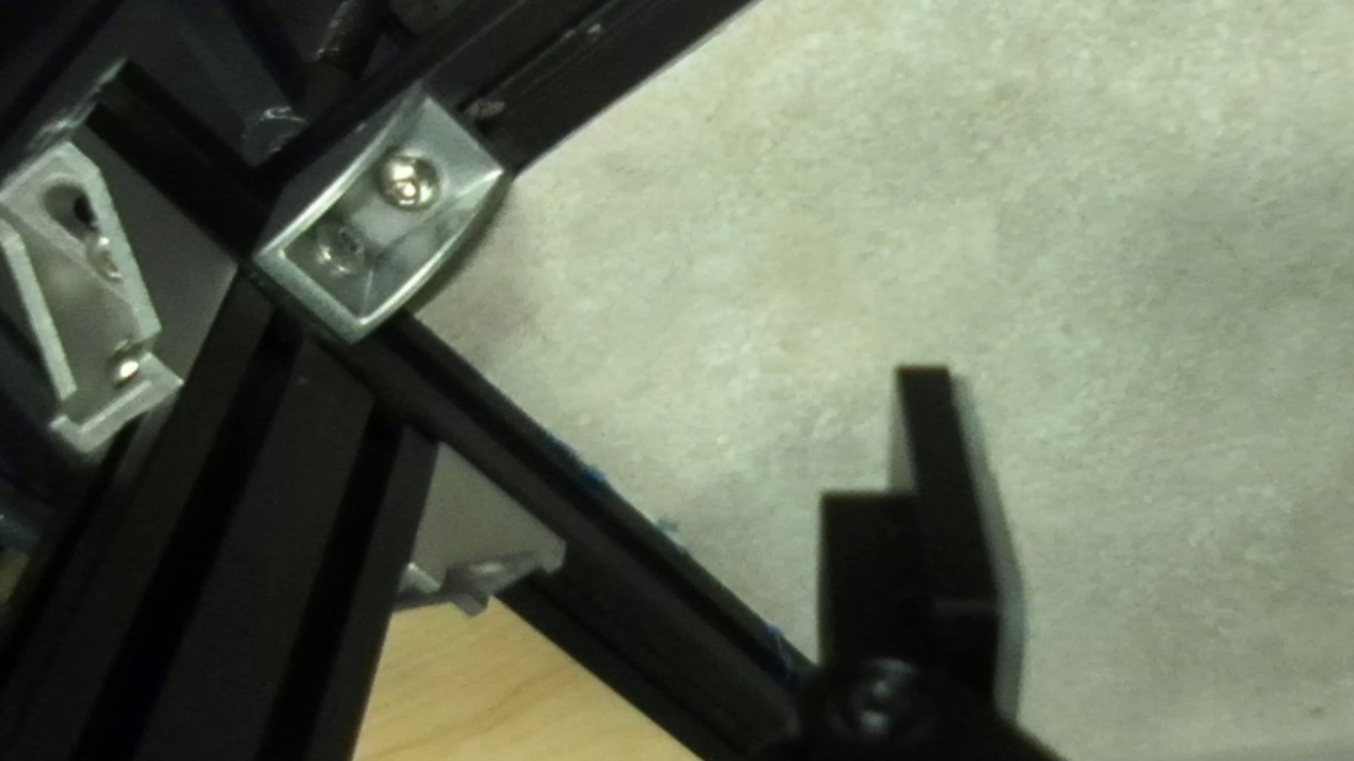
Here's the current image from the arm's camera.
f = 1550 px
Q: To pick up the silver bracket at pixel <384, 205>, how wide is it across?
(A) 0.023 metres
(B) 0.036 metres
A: (A)
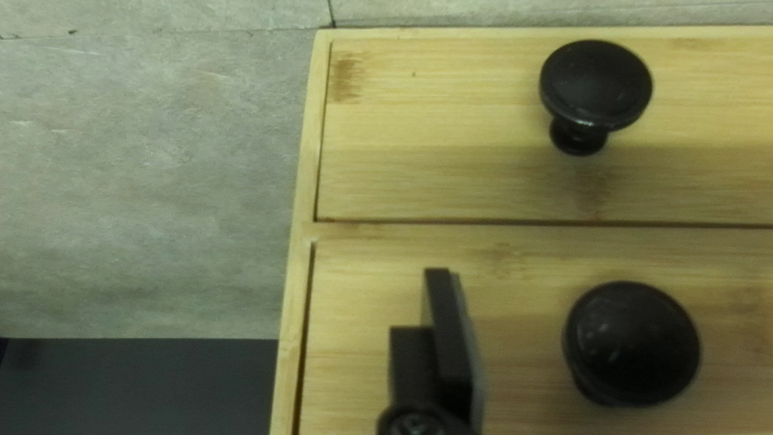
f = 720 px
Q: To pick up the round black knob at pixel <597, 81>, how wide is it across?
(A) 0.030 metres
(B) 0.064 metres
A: (A)
